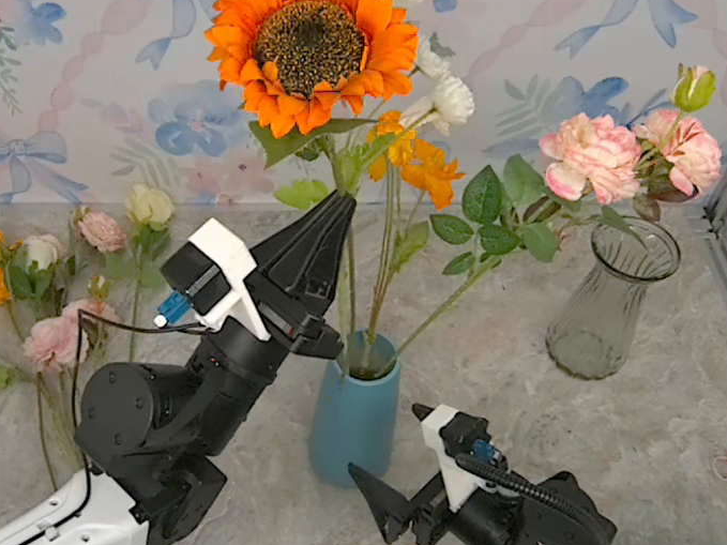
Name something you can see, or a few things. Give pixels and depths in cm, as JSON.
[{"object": "clear glass vase", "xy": [589, 333], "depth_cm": 106.5}]
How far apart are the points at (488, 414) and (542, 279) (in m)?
0.252
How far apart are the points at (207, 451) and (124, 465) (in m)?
0.093
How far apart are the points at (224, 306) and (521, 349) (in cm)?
69.2
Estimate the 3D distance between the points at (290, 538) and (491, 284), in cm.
47.1
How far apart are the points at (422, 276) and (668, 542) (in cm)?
46.1
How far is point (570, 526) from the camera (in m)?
0.534
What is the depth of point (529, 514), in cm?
62.7
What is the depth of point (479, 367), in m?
1.058
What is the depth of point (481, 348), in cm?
107.9
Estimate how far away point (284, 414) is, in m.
1.012
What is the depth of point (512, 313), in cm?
111.7
